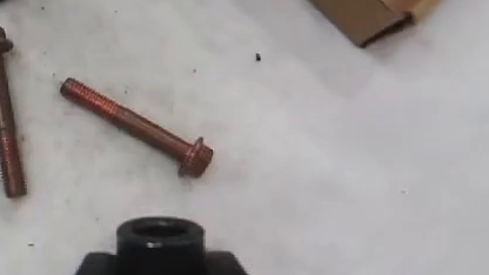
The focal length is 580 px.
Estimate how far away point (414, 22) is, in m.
0.266
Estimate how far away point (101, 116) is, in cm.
25.9
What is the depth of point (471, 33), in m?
0.322
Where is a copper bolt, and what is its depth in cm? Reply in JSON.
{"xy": [194, 155], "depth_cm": 25.6}
